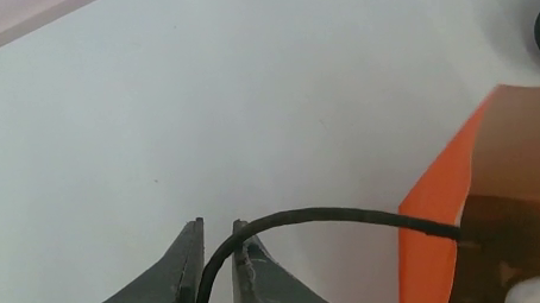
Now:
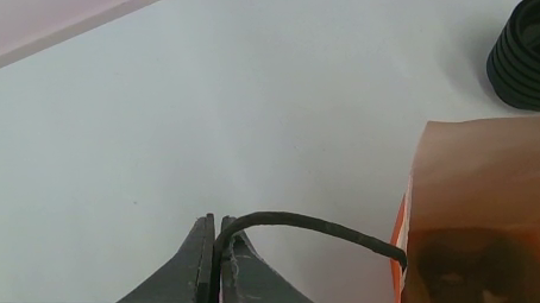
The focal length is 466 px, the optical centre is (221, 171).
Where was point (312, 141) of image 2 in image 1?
[338, 115]
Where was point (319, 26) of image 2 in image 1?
out of view
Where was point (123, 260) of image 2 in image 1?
[144, 240]
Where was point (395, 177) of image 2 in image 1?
[427, 153]
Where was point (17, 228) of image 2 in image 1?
[39, 207]
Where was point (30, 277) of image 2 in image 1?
[54, 256]
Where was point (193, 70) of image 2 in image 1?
[211, 38]
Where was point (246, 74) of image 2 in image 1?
[268, 41]
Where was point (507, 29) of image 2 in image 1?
out of view
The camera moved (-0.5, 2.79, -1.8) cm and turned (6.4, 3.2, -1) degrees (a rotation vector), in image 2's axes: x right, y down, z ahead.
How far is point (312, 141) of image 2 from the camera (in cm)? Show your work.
Match in image 1: (338, 115)
Lens distortion: small
Without the rotation = (338, 115) rotated by (-6.4, -3.2, 1) degrees = (310, 169)
Parallax in y = 169 - 141 = 28 px
Pixels from centre = 169 - 171 = -2 px
Depth = (focal length * move down - pixels from centre * move ahead) / parallax = (466 * 2.79 - (-2) * (-1.8)) / 28 = (1300.14 - 3.6) / 28 = 1296.54 / 28 = 46.3 cm
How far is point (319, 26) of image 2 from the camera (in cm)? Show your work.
Match in image 1: out of view, so can't triangulate
Estimated depth: about 51.9 cm
